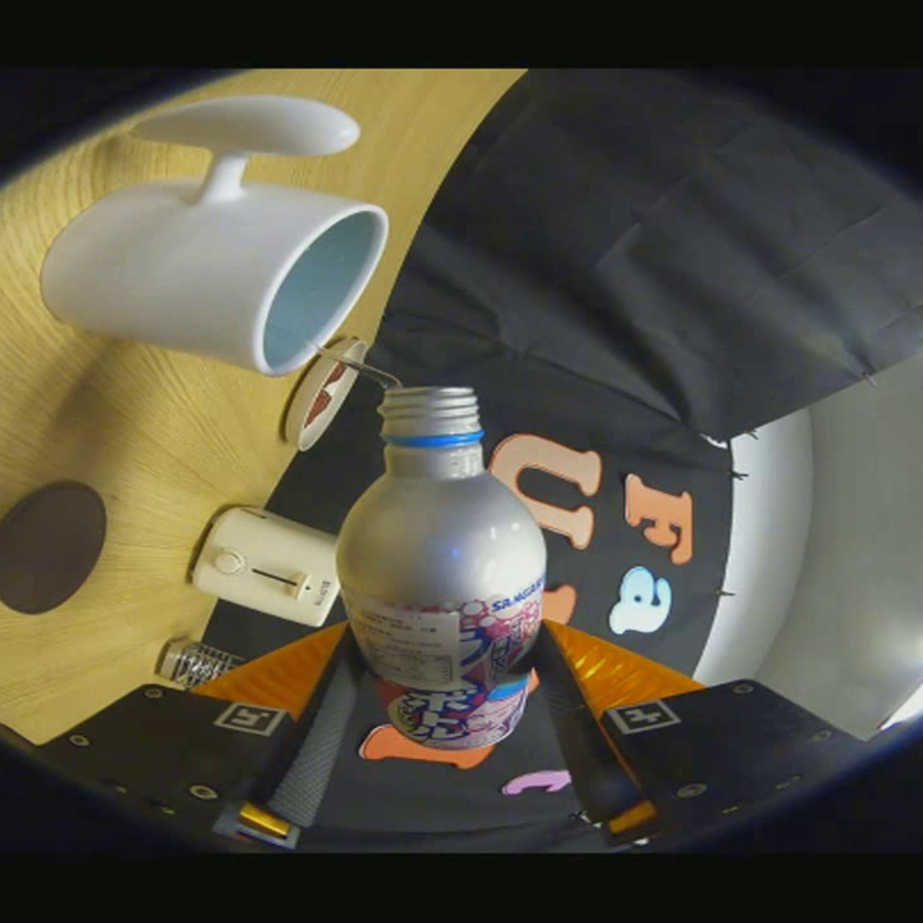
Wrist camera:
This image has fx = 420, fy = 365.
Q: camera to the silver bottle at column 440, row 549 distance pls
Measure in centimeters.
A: Approx. 10.1 centimeters.
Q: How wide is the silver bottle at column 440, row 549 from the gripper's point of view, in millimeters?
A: Approx. 57 millimeters.
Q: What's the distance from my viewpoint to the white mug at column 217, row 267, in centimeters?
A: Approx. 6.6 centimeters.
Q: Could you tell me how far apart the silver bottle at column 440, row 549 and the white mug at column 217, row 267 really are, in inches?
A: Approx. 3.5 inches.
